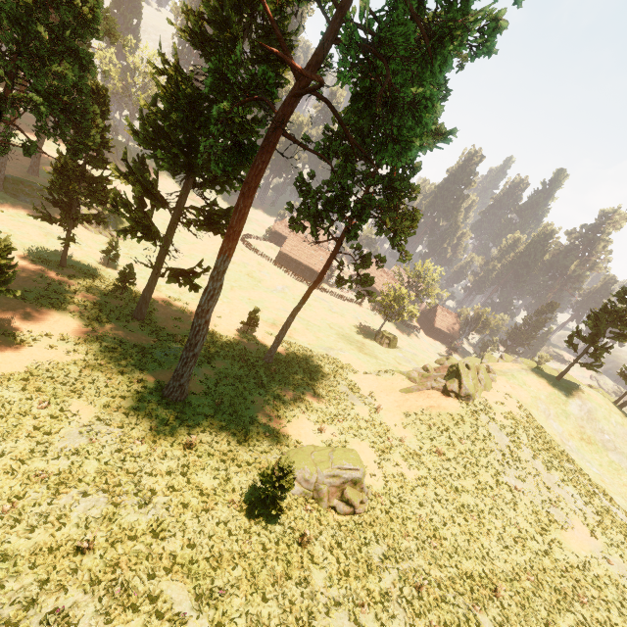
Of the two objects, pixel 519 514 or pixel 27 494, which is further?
pixel 519 514

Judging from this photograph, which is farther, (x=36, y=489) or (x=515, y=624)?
(x=515, y=624)

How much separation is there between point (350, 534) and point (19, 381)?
1969 centimetres

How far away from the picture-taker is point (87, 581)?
1018cm

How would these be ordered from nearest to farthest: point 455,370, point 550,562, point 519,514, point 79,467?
point 79,467 < point 550,562 < point 519,514 < point 455,370

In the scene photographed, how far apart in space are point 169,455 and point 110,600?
22.3ft

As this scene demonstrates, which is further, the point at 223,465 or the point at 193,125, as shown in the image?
the point at 193,125

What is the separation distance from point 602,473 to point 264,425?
106 feet

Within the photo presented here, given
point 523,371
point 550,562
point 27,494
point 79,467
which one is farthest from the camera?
point 523,371

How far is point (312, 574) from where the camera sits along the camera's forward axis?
43.9 feet

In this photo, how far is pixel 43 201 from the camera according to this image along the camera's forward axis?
39.8 meters

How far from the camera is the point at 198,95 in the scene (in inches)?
764

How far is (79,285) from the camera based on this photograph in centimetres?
2895

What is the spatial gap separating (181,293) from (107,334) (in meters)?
14.6

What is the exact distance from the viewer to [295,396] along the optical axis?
2780cm

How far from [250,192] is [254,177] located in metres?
0.79

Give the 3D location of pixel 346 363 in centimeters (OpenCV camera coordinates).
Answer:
(405, 623, 3869)

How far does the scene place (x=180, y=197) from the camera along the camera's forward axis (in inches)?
966

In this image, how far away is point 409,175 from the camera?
68.9 ft

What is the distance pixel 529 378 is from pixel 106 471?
4136 cm

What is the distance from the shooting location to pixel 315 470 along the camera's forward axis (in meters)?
17.8

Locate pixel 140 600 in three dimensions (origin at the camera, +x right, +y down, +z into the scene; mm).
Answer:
(-5494, 9105, 9961)

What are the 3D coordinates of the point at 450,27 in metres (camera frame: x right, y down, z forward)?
(5.21, -10.89, 11.95)
